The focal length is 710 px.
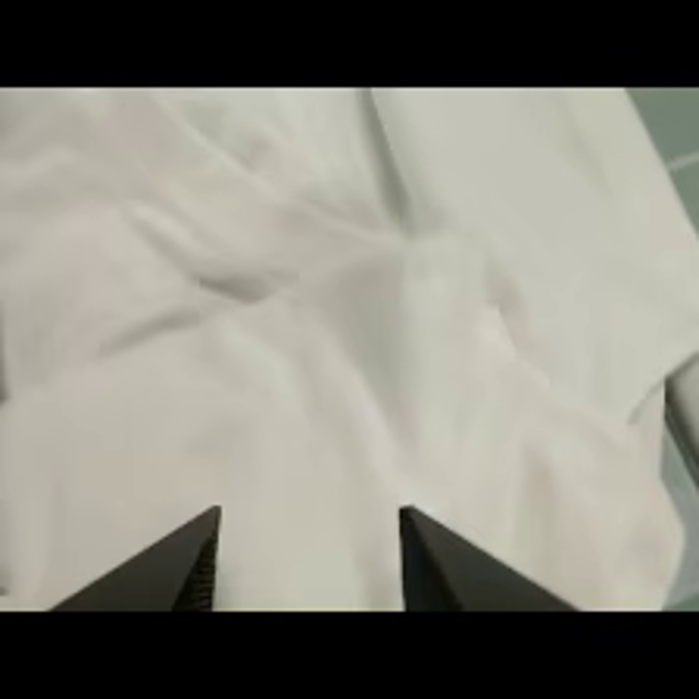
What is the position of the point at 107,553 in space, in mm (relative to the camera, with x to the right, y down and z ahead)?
(-75, 64, 275)

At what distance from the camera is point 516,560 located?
0.291m

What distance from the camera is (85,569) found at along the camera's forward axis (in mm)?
273

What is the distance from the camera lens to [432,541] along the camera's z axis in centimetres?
16.8

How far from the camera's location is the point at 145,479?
0.281 meters

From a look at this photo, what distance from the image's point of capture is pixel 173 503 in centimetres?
28.0

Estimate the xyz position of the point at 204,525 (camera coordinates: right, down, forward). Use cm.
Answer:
(-2.5, 3.4, 17.7)

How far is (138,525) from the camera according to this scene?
278mm

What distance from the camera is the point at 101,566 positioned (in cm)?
27.4

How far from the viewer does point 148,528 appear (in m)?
0.278

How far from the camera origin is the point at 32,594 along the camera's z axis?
276 mm
